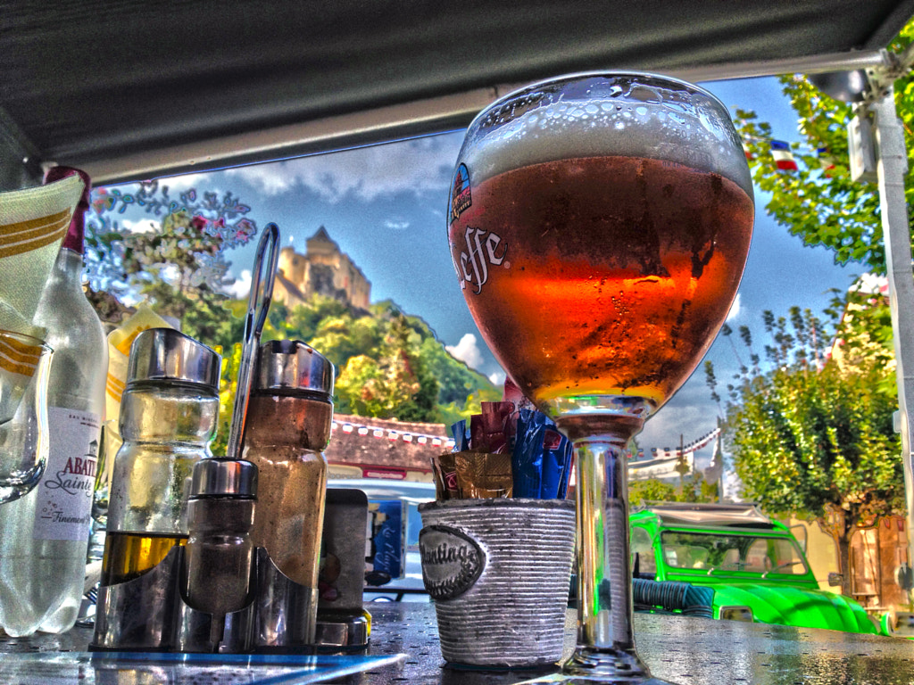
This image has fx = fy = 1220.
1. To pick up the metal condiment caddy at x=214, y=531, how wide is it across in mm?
129
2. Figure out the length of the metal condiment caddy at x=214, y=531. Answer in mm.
213
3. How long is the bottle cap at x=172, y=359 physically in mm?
51
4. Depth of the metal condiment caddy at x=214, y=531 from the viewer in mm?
608
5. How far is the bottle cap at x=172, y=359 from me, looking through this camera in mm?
685
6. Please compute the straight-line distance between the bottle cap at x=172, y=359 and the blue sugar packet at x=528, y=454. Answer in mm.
206
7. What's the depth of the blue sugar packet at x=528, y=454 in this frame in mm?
659
